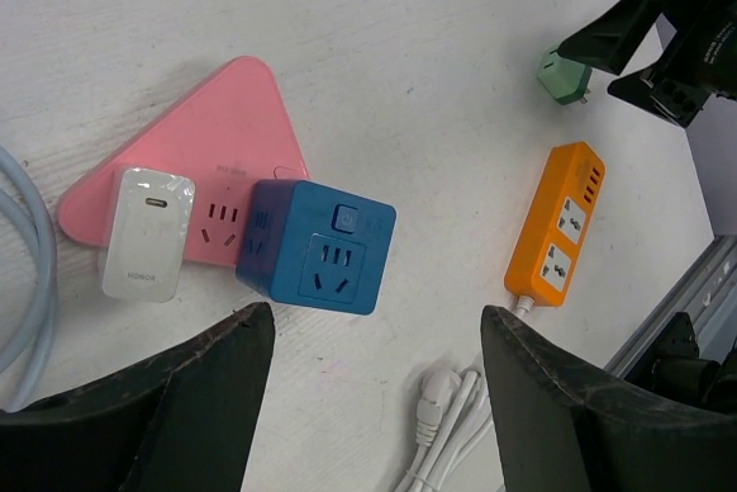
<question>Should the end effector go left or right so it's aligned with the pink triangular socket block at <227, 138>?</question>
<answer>left</answer>
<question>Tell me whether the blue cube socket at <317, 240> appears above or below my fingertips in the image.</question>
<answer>above</answer>
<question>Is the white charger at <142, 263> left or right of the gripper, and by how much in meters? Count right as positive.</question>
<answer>-0.10</answer>
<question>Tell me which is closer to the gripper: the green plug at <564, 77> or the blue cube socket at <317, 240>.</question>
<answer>blue cube socket</answer>
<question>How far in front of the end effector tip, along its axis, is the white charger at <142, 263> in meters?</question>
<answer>0.05</answer>
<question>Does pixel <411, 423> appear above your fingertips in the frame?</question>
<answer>no</answer>
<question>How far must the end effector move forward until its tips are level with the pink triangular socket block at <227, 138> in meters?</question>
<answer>0.14</answer>
